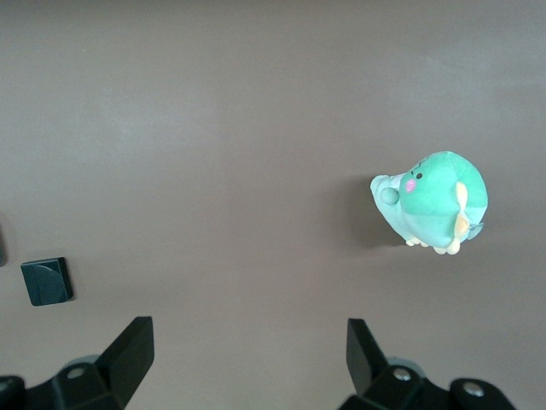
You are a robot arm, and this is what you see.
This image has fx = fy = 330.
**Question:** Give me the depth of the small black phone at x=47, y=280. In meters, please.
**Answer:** Around 0.605 m.

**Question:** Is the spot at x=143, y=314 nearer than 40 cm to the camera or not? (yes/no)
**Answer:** No.

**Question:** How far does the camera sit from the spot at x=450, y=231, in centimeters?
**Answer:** Around 40.6 cm.

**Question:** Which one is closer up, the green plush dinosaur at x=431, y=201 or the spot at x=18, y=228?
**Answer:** The green plush dinosaur at x=431, y=201.

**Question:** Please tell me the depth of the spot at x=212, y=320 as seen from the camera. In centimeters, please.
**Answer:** Around 62.4 cm.

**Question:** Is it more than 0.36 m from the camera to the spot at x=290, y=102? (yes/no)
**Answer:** Yes.

